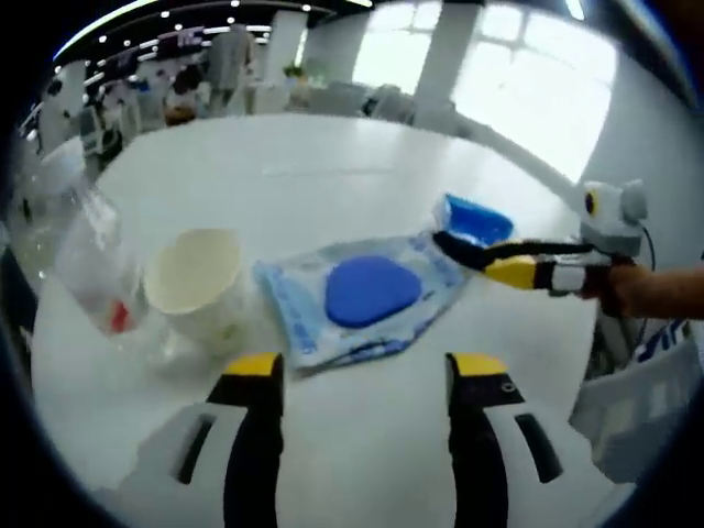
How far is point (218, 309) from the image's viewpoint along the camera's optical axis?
0.385 feet

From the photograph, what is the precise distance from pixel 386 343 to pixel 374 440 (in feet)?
0.283

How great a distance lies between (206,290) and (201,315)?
0.014m

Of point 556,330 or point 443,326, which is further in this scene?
point 556,330

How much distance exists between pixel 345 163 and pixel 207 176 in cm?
29.1

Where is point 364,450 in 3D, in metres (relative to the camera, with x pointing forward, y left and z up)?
(0.130, -0.002, -0.141)

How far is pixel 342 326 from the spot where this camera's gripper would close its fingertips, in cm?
7.6

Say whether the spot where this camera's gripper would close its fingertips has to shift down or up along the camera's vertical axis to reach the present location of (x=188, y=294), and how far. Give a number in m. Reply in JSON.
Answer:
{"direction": "up", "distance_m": 0.030}

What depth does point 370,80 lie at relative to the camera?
10.644 ft

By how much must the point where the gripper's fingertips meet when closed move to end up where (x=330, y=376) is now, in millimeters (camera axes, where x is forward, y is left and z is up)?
(45, 22, -44)

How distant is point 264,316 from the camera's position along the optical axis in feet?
0.635

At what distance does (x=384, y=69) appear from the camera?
2.921 metres

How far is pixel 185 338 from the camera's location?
15.3 cm

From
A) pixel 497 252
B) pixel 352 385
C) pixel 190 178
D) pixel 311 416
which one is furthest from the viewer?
pixel 190 178

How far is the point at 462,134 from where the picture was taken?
2.292m

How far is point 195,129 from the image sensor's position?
530 millimetres

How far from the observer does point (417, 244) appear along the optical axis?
0.970 ft

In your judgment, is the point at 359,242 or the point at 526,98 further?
the point at 526,98

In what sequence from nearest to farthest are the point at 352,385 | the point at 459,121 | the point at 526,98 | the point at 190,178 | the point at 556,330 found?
the point at 352,385
the point at 556,330
the point at 190,178
the point at 526,98
the point at 459,121

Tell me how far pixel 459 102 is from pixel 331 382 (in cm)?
305.2

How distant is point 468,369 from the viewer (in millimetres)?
88

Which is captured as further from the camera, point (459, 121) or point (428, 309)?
point (459, 121)

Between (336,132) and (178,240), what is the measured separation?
666mm

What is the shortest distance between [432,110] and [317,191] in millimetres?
1391

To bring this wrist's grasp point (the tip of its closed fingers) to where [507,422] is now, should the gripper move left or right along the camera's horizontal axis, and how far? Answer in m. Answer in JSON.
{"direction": "right", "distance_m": 0.050}

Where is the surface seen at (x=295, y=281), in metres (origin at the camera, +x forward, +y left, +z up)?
(0.214, 0.062, -0.021)

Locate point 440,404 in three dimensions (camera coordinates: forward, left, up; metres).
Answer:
(0.167, -0.069, -0.127)
